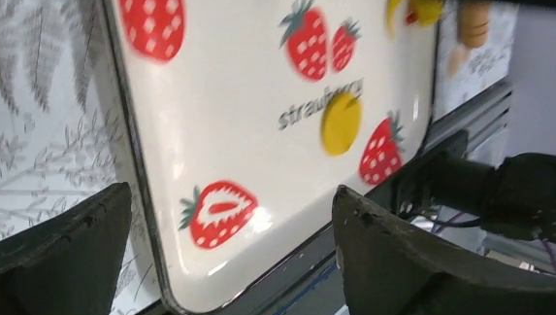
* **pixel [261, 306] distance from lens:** 0.341 m
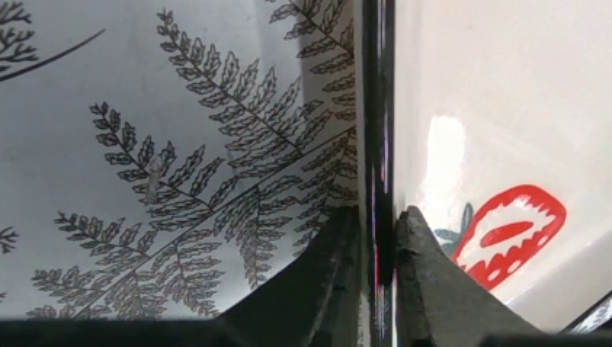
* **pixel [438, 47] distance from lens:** 0.131 m
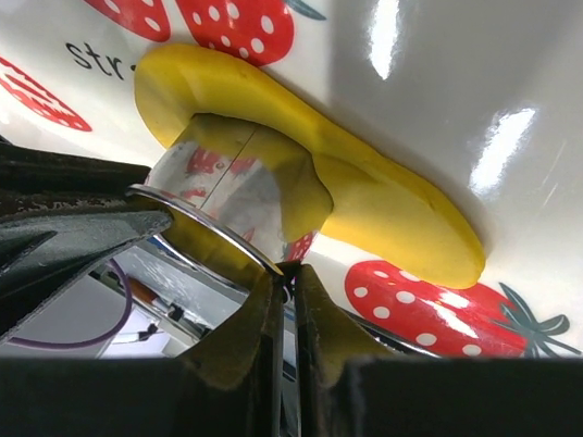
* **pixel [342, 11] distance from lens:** 0.085 m
